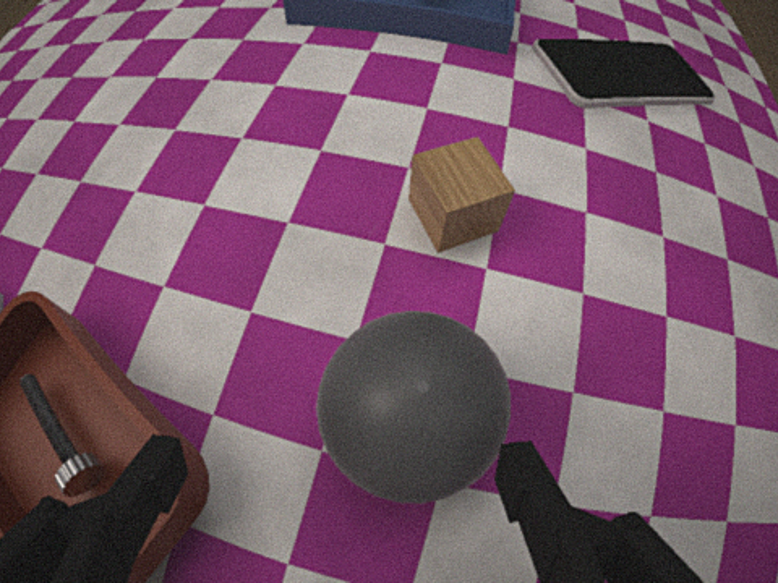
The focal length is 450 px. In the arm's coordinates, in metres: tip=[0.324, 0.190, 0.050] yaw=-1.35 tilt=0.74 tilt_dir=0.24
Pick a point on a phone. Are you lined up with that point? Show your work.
Phone: at (621, 73)
Going straight down, the gripper lands at: (341, 467)
Offset right in the picture ≈ 0.191 m
Offset up in the picture ≈ 0.253 m
Picture right, in the arm's axes = (cos(yaw), sin(yaw)) = (cos(-1.35), sin(-1.35)) = (0.219, -0.976)
Picture up, in the arm's axes = (-sin(yaw), cos(yaw)) = (0.976, 0.219)
Move = offset right × picture right + offset up × picture up = 0.191 × (0.219, -0.976) + 0.253 × (0.976, 0.219) = (0.289, -0.131) m
New position = tip + move = (0.324, 0.190) + (0.289, -0.131) = (0.613, 0.059) m
Length of the move = √(0.289² + (-0.131)²) = 0.317 m
Lined up (within 0.02 m)? 0.317 ≥ 0.02, so no
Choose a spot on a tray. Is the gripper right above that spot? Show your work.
Tray: at (20, 449)
Going straight down, the gripper lands at: (341, 467)
Offset right in the picture ≈ -0.171 m
Offset up in the picture ≈ -0.008 m (measured in the arm's xy plane; from this camera angle, the point appears above the landing spot)
Picture right, in the arm's axes = (cos(yaw), sin(yaw)) = (cos(-1.35), sin(-1.35)) = (0.219, -0.976)
Picture up, in the arm's axes = (-sin(yaw), cos(yaw)) = (0.976, 0.219)
Move = offset right × picture right + offset up × picture up = -0.171 × (0.219, -0.976) + (-0.008) × (0.976, 0.219) = (-0.045, 0.165) m
New position = tip + move = (0.324, 0.190) + (-0.045, 0.165) = (0.279, 0.355) m
Length of the move = √((-0.045)² + 0.165²) = 0.171 m
Lined up (within 0.02 m)? 0.171 ≥ 0.02, so no
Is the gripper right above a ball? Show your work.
Ball: at (414, 407)
Going straight down, the gripper lands at: (341, 467)
Offset right in the picture ≈ 0.022 m
Offset up in the picture ≈ 0.016 m
Picture right, in the arm's axes = (cos(yaw), sin(yaw)) = (cos(-1.35), sin(-1.35)) = (0.219, -0.976)
Picture up, in the arm's axes = (-sin(yaw), cos(yaw)) = (0.976, 0.219)
Move = offset right × picture right + offset up × picture up = 0.022 × (0.219, -0.976) + 0.016 × (0.976, 0.219) = (0.020, -0.018) m
New position = tip + move = (0.324, 0.190) + (0.020, -0.018) = (0.344, 0.172) m
Length of the move = √(0.020² + (-0.018)²) = 0.027 m
Lined up (within 0.02 m)? 0.027 ≥ 0.02, so no
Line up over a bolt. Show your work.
Bolt: at (73, 468)
Going straight down, the gripper lands at: (341, 467)
Offset right in the picture ≈ -0.114 m
Offset up in the picture ≈ -0.010 m
Picture right, in the arm's axes = (cos(yaw), sin(yaw)) = (cos(-1.35), sin(-1.35)) = (0.219, -0.976)
Picture up, in the arm's axes = (-sin(yaw), cos(yaw)) = (0.976, 0.219)
Move = offset right × picture right + offset up × picture up = -0.114 × (0.219, -0.976) + (-0.010) × (0.976, 0.219) = (-0.035, 0.109) m
New position = tip + move = (0.324, 0.190) + (-0.035, 0.109) = (0.289, 0.299) m
Length of the move = √((-0.035)² + 0.109²) = 0.114 m
Lined up to begin with (within 0.02 m)? 0.114 ≥ 0.02, so no
